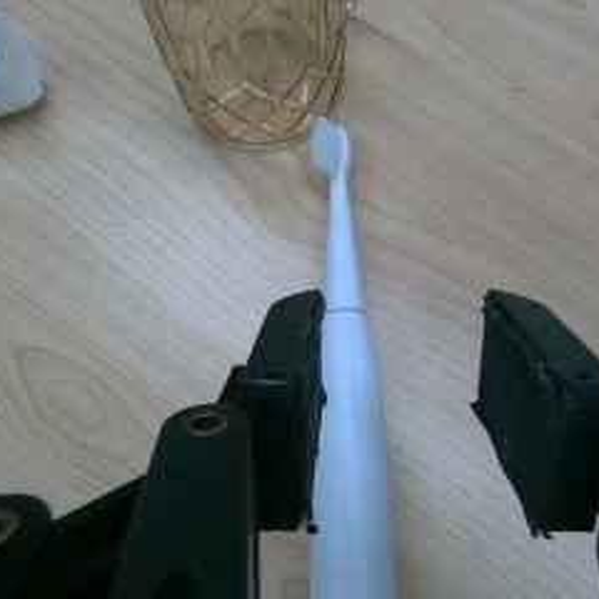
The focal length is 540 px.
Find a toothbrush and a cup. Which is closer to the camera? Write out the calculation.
Toothbrush: at (350, 567), depth ≈ 15.9 cm
Cup: at (253, 51), depth ≈ 18.4 cm
Compare the depths: 15.9 < 18.4
Closer to the camera: toothbrush
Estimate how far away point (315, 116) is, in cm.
22.4
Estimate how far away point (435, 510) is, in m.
0.177
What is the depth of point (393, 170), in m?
0.226
